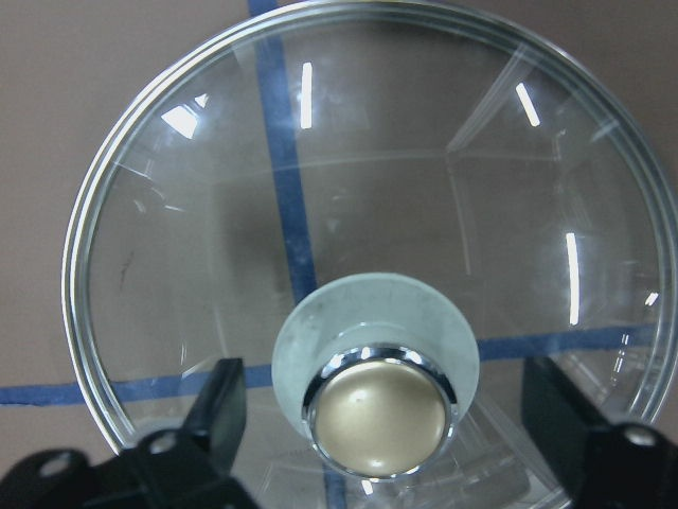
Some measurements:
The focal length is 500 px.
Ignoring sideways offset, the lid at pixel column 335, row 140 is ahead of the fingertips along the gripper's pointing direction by 3.8 centimetres.
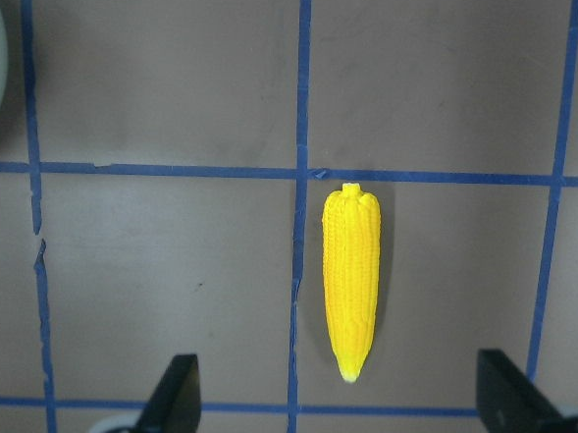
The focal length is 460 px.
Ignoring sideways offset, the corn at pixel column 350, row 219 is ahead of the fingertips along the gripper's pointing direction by 21.9 centimetres.
